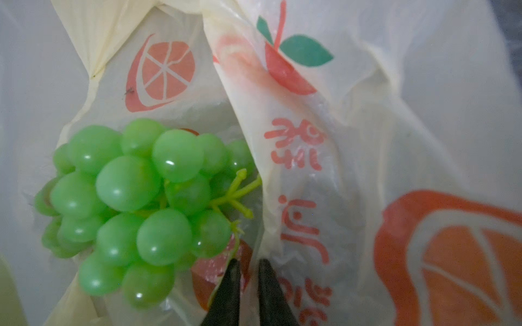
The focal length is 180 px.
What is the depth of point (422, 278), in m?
0.07
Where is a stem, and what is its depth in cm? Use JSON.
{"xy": [234, 194], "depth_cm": 10.0}
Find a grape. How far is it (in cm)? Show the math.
Pixel: (127, 203)
Opposite edges: (112, 160), (142, 207)
Apparent size = √((142 - 112)² + (207 - 160)²) = 56 px
True size ≈ 2.3 cm
Depth = focal length × true size / apparent size = 180 × 2.3 / 56 = 7.4 cm
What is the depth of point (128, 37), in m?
0.15
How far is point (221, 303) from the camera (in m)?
0.06
